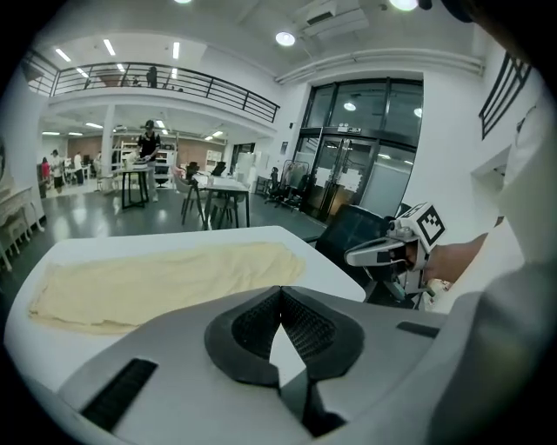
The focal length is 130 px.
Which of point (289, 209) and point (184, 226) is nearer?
point (184, 226)

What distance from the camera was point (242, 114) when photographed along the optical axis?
355.4cm

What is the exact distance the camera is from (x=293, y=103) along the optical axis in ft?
12.465

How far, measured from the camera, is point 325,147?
3506 mm

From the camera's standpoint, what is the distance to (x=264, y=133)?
4.420 metres

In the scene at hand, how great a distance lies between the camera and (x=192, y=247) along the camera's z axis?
0.428m

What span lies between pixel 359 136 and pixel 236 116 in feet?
12.436

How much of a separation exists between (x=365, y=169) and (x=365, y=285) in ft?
10.431

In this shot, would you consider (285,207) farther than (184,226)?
Yes

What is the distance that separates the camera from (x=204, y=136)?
4.996 m

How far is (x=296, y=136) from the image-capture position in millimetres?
4077

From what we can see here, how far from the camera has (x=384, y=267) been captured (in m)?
0.209

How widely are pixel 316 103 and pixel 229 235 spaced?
5.445m

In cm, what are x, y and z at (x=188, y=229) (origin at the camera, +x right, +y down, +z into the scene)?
(-138.2, 12.1, 177.3)

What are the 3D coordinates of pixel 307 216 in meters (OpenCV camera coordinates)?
(0.884, -0.161, 4.064)

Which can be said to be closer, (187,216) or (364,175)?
(187,216)

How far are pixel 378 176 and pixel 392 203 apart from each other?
0.748 meters
